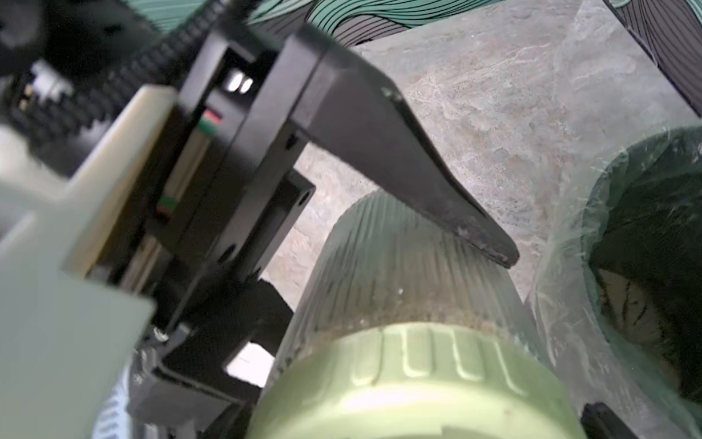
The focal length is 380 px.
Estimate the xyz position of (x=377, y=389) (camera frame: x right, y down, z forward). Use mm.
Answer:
(5, 26, 65)

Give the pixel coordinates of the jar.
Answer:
(370,277)

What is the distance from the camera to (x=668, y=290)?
355 mm

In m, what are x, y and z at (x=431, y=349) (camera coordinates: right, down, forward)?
(0.016, 0.022, 0.070)

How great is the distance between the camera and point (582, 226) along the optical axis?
21.0 centimetres

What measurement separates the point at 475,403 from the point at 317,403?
0.027 metres

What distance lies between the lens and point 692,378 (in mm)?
335

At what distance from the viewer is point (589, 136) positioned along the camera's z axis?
50.6 centimetres

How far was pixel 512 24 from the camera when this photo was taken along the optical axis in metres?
0.622

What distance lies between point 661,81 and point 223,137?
2.247 feet

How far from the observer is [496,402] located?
0.063m

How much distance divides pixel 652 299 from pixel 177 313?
1.528ft

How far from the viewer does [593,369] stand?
18.3cm

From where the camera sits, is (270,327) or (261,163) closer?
(261,163)

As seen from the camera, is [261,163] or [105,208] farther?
[261,163]

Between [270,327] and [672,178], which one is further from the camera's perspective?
[672,178]

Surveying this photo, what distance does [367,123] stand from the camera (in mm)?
95

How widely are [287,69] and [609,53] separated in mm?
676
